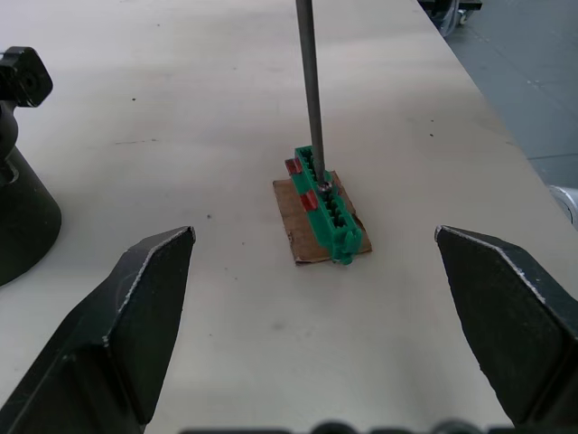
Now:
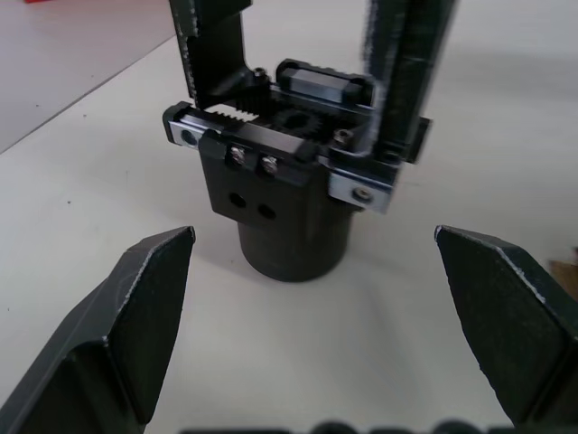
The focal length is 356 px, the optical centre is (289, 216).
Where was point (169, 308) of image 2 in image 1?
on the gripper
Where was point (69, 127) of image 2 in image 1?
out of view
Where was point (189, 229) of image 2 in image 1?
on the gripper
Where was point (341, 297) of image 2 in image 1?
[51, 297]
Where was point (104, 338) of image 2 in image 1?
on the gripper
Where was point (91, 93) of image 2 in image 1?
out of view
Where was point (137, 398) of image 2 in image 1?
on the gripper
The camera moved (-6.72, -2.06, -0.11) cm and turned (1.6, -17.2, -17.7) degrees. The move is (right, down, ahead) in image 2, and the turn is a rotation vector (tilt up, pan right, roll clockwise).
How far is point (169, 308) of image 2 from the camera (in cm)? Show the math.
Match in image 1: it moves with the camera, so can't triangulate
Depth ≈ 8.0 cm
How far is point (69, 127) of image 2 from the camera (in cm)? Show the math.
Match in image 1: out of view, so can't triangulate
Depth ≈ 22.7 cm
